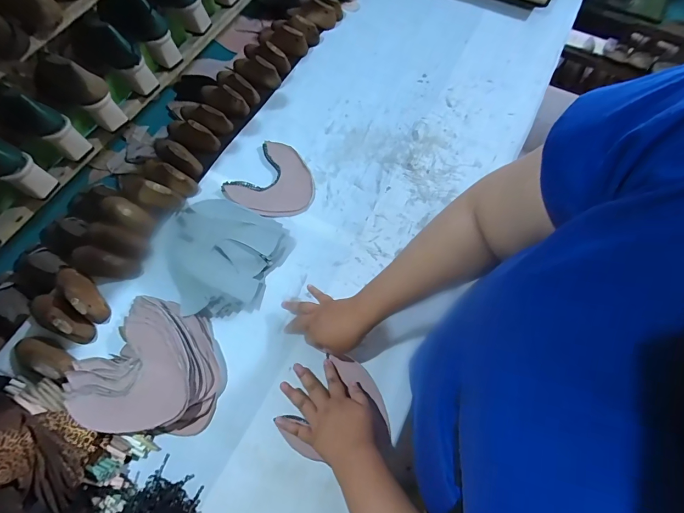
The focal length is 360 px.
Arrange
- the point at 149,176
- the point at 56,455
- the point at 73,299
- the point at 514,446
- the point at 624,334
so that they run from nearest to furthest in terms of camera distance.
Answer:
the point at 624,334
the point at 514,446
the point at 56,455
the point at 73,299
the point at 149,176

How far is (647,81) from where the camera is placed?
266mm

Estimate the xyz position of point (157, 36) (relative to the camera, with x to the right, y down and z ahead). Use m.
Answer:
(-0.376, -0.448, 0.731)

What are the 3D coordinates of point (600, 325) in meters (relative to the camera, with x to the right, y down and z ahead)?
(0.163, 0.044, 0.226)

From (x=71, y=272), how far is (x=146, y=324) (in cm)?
21.3

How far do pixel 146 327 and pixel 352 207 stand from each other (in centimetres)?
43.5

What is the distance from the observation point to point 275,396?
61.0 cm

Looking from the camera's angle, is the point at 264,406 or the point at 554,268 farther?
the point at 264,406

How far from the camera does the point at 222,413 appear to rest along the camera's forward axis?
59.5 centimetres

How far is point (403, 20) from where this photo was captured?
3.248 ft

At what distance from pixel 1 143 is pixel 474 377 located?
761 mm

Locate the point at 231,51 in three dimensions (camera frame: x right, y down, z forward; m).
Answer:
(-0.353, -0.655, 1.149)

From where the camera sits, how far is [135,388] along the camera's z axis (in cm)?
57.1

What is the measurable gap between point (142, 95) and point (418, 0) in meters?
0.78

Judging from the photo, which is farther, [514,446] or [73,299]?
[73,299]

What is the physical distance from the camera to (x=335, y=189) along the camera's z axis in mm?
759

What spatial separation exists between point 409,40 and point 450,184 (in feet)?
1.54

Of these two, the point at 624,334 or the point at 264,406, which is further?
the point at 264,406

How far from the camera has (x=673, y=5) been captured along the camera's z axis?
1187 millimetres

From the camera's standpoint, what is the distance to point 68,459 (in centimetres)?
51.4

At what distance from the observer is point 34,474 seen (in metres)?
0.51

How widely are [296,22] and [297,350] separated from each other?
792 millimetres

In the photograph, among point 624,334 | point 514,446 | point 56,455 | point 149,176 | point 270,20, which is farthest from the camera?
point 270,20
